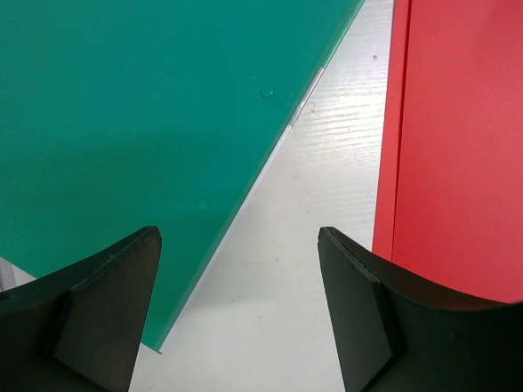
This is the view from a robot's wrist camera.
Left or right of the gripper: the red folder located at column 455, row 210?
right
Determine how far the end effector tips are from the green sheet located at column 131, row 103. Report lengths in centimetres. No need to be exact.
14 centimeters
If we only count the gripper's forward direction, how far is the red folder located at column 455, row 210 from the fingertips (centimetres)? No need to be exact.
7 centimeters
